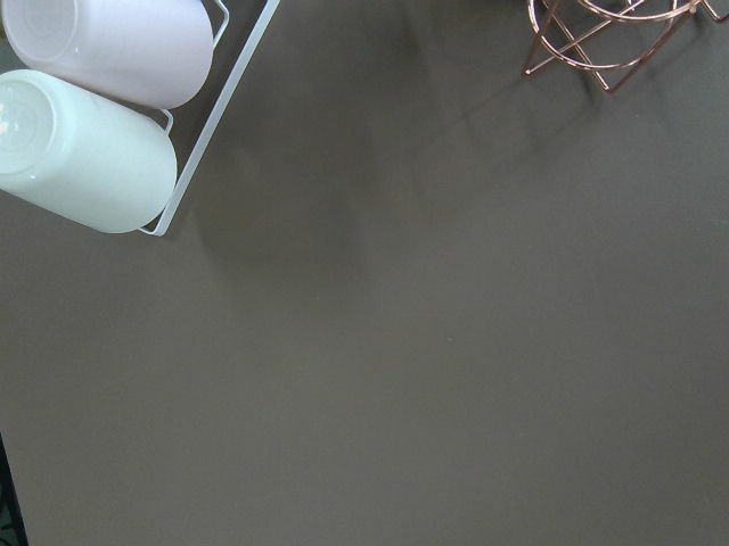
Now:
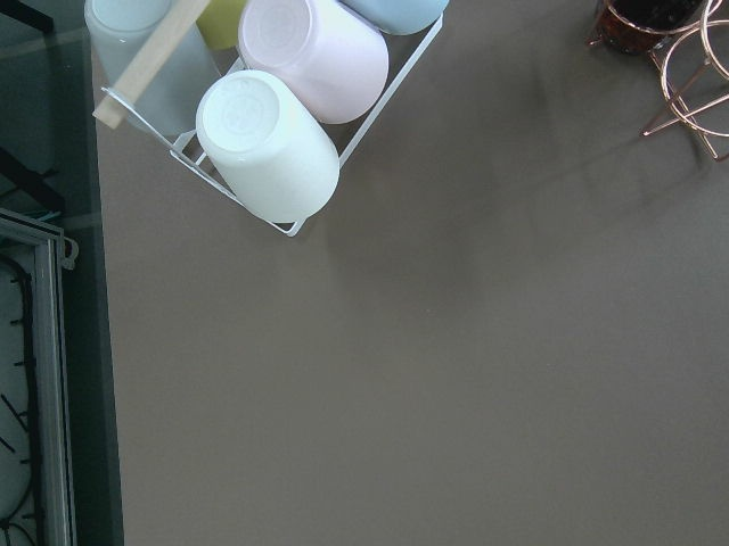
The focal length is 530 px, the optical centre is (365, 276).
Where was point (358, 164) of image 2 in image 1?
[221, 144]
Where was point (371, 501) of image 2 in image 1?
[284, 504]
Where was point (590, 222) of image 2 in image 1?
[479, 178]
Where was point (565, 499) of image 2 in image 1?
[481, 476]
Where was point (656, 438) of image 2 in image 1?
[568, 401]
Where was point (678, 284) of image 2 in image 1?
[577, 235]
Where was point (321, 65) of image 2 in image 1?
[108, 50]
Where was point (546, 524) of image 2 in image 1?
[464, 504]
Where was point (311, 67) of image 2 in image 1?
[95, 55]
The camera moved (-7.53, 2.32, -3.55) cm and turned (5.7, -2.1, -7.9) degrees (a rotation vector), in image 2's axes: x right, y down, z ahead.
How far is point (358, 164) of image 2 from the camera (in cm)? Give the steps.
In image 1: (221, 144)
Lens distortion: small
Corrected for the turn = (221, 144) rotated by (-5.7, 2.1, 7.9) degrees = (260, 183)
Shift in x = 260 − 358 = -98 px
Pixels from centre = 260 − 365 = -105 px
Depth = (focal length × move right − pixels from centre × move ahead) ÷ shift = (530 × (-7.53) − (-105) × (-3.55)) ÷ (-98) = (-3990.9 − 372.75) ÷ (-98) = -4363.65 ÷ (-98) = 44.5 cm
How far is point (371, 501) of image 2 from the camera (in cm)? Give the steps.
In image 1: (284, 504)
Lens distortion: small
Corrected for the turn = (284, 504) rotated by (-5.7, 2.1, 7.9) degrees = (265, 555)
Shift in x = 265 − 371 = -106 px
Pixels from centre = 265 − 365 = -100 px
Depth = (focal length × move right − pixels from centre × move ahead) ÷ shift = (530 × (-7.53) − (-100) × (-3.55)) ÷ (-106) = (-3990.9 − 355) ÷ (-106) = -4345.9 ÷ (-106) = 41.0 cm
